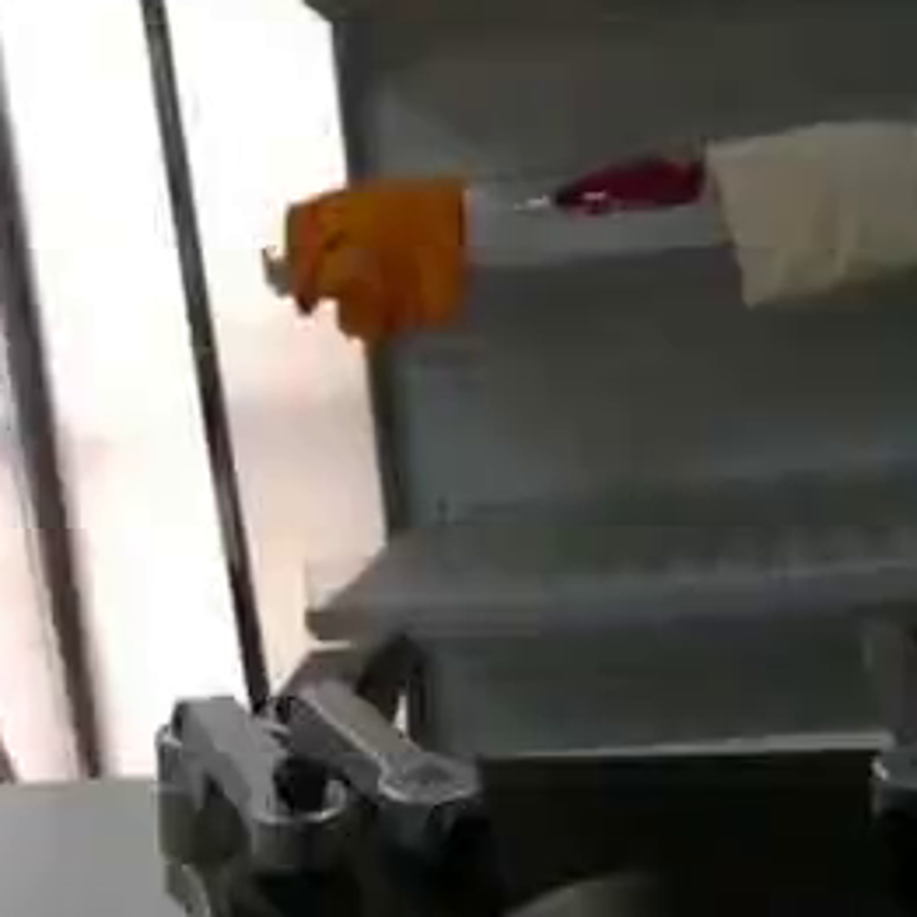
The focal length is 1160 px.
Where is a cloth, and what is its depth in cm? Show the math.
Pixel: (824, 190)
Opposite edges: (812, 126), (842, 284)
Span in pixels = √((842 - 812)² + (284 - 126)²) = 161 px
True span ≈ 15.4 cm
Depth = focal length × true span / span in pixels = 1160 × 15.4 / 161 = 111.0 cm
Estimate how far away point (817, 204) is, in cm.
110.0
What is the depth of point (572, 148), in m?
1.530
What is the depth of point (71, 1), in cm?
182.1
